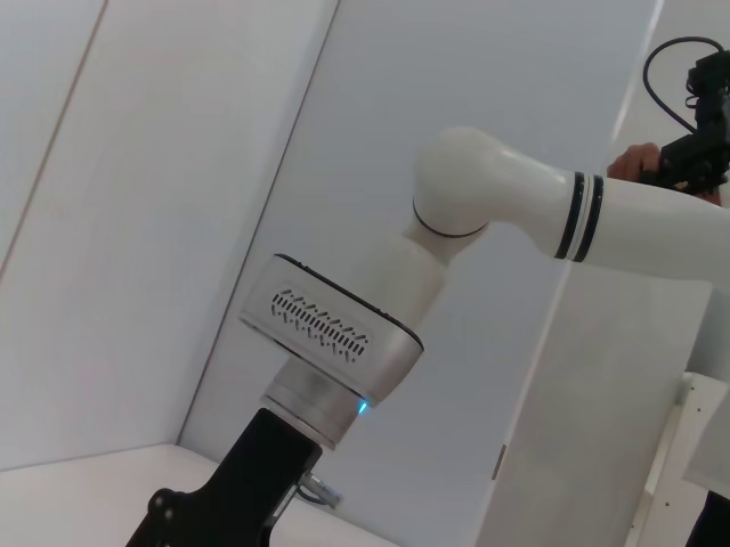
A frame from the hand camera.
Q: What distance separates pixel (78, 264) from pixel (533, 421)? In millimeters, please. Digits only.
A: 1424
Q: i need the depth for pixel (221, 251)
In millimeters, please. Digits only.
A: 855
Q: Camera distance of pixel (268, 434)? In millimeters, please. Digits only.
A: 424
